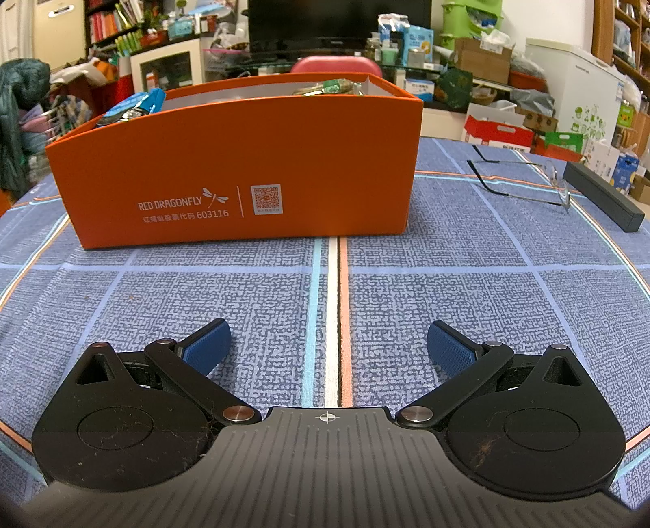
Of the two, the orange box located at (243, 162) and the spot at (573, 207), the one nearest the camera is the orange box located at (243, 162).
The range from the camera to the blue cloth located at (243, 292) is 179 millimeters.
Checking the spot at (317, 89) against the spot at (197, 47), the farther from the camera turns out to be the spot at (197, 47).
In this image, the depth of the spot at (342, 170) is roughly 188 millimeters.
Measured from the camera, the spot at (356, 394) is 129 millimeters away.
